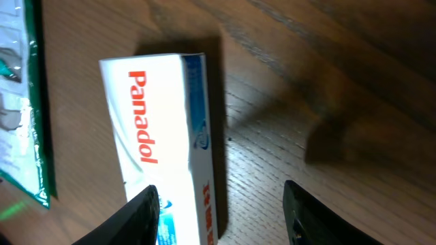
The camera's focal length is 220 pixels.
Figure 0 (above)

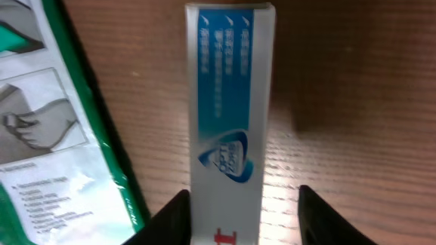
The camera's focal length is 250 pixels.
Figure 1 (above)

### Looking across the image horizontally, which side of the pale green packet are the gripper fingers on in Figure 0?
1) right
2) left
1

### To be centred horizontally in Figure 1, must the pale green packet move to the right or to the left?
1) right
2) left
1

